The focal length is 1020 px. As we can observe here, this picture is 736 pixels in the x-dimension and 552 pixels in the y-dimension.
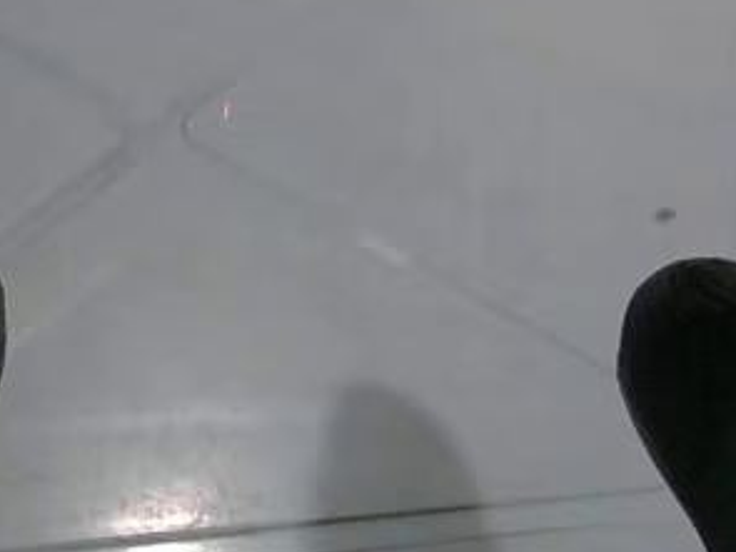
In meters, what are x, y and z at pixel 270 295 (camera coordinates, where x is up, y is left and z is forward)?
(-0.003, 0.016, 0.168)

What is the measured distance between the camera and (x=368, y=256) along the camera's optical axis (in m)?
0.184

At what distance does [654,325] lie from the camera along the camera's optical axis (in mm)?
102

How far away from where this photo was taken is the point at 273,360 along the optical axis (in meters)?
0.155

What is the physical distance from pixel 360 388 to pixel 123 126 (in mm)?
78

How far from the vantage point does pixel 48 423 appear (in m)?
0.134

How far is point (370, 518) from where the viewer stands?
0.137 meters

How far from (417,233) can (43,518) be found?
0.095 metres

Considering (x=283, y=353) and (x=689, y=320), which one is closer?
(x=689, y=320)

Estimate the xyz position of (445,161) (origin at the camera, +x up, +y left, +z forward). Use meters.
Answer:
(0.025, -0.016, 0.217)

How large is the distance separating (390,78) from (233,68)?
38 mm

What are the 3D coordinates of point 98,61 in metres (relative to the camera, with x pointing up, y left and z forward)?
(0.047, 0.059, 0.214)

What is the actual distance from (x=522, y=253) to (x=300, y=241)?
0.044m

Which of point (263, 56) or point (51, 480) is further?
point (263, 56)

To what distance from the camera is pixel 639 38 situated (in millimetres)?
297

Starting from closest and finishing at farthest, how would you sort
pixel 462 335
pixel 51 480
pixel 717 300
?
pixel 717 300
pixel 51 480
pixel 462 335

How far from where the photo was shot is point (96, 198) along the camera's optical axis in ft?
0.577

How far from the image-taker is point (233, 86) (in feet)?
0.724

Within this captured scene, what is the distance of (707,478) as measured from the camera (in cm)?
9.3

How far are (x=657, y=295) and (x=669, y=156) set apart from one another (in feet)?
0.490

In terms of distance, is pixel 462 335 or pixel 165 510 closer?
pixel 165 510

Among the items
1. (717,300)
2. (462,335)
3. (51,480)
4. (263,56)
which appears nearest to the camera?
(717,300)
